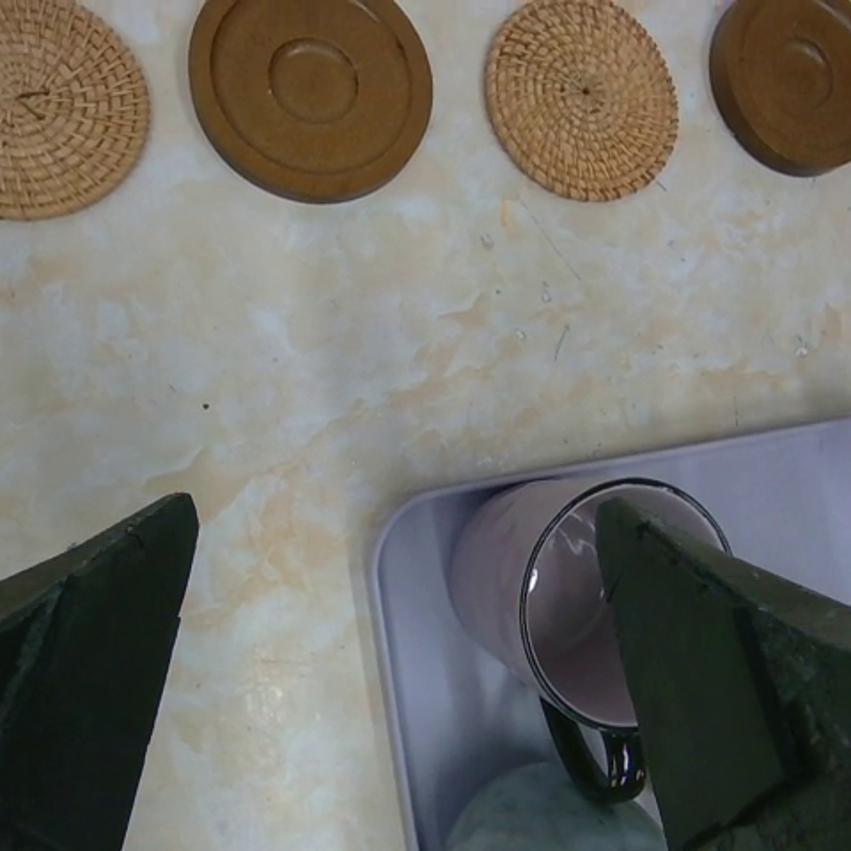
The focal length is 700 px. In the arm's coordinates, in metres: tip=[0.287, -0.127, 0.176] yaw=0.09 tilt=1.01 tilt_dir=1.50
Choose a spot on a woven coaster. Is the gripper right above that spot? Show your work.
Woven coaster: pixel (15, 98)
Where the gripper would land: (315, 513)
Offset right in the image: about -0.126 m
Offset up in the image: about 0.168 m
Image right, in the arm's axes = (cos(yaw), sin(yaw)) = (cos(0.09), sin(0.09)) = (0.996, 0.090)
Image up, in the arm's axes = (-sin(yaw), cos(yaw)) = (-0.090, 0.996)
Move = offset right * image right + offset up * image up = -0.126 * (0.996, 0.090) + 0.168 * (-0.090, 0.996) = (-0.141, 0.156) m
Target = tip + move = (0.287, -0.127) + (-0.141, 0.156) = (0.146, 0.029) m
Distance to move = sqrt((-0.141)^2 + 0.156^2) = 0.210 m
Lined up (within 0.02 m)? 0.210 >= 0.02, so no
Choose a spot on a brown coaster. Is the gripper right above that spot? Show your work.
Brown coaster: pixel (309, 89)
Where the gripper would land: (315, 513)
Offset right in the image: about -0.007 m
Offset up in the image: about 0.188 m
Image right, in the arm's axes = (cos(yaw), sin(yaw)) = (cos(0.09), sin(0.09)) = (0.996, 0.090)
Image up, in the arm's axes = (-sin(yaw), cos(yaw)) = (-0.090, 0.996)
Move = offset right * image right + offset up * image up = -0.007 * (0.996, 0.090) + 0.188 * (-0.090, 0.996) = (-0.024, 0.187) m
Target = tip + move = (0.287, -0.127) + (-0.024, 0.187) = (0.263, 0.060) m
Distance to move = sqrt((-0.024)^2 + 0.187^2) = 0.189 m
Lined up (within 0.02 m)? 0.189 >= 0.02, so no
